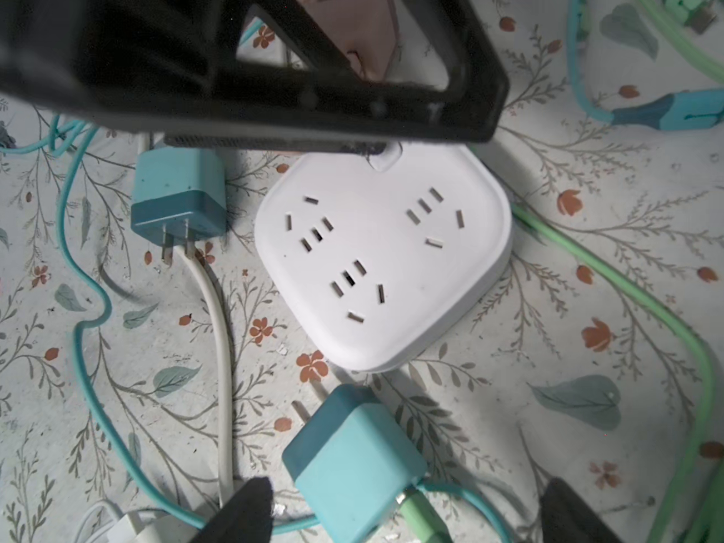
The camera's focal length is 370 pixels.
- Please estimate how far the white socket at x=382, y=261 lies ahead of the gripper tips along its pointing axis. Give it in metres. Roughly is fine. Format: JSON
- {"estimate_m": 0.08}
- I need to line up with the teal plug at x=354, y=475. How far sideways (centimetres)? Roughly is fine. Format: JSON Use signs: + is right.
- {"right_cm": -2}
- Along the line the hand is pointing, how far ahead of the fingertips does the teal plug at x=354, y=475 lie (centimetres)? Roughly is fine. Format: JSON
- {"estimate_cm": 3}
